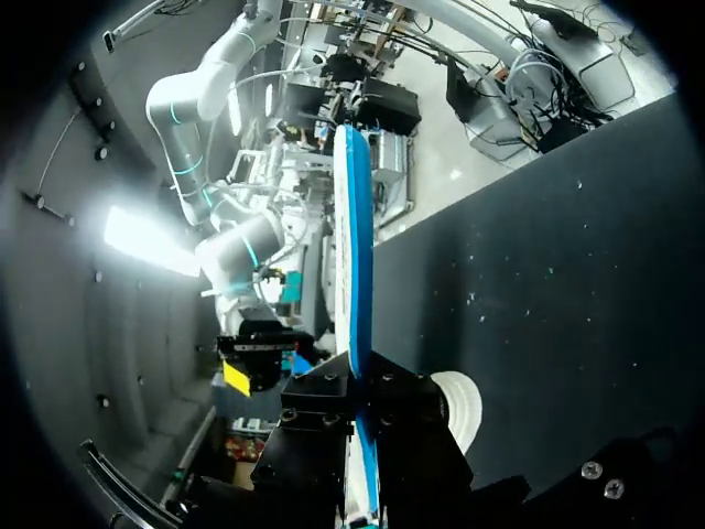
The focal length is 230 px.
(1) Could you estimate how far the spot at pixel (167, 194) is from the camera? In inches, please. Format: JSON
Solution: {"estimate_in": 89.4}
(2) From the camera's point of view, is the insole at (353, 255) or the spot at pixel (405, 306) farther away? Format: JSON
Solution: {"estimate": "spot at pixel (405, 306)"}
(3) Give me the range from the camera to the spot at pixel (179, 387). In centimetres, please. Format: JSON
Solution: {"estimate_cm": 314.1}
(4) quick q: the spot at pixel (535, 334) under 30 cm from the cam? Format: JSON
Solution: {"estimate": true}
